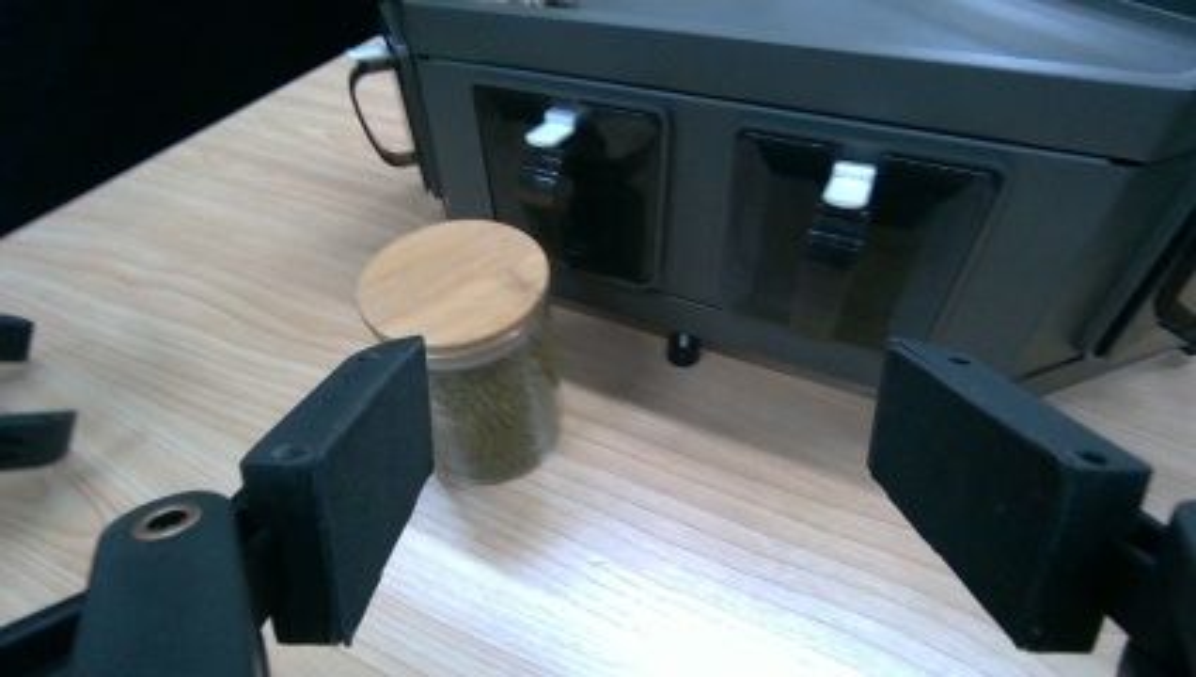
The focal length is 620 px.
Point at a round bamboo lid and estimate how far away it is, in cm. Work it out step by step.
Pixel: (455, 286)
Edge pixels: (359, 287), (545, 287)
Size in the image = 545 - 359 = 186 px
Actual size: about 6.6 cm
Distance = focal length * actual size / size in the image = 620 * 6.6 / 186 = 22.0 cm
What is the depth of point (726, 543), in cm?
23.4
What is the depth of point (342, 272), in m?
0.358
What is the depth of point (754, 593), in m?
0.220
